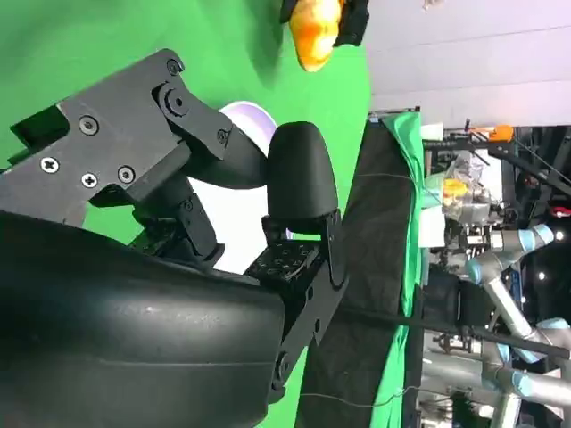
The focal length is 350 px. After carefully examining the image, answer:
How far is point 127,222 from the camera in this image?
0.268 m

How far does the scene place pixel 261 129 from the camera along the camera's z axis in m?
0.390

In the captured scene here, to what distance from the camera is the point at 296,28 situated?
0.390m

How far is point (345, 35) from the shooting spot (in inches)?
16.55

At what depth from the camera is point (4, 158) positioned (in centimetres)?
19.3
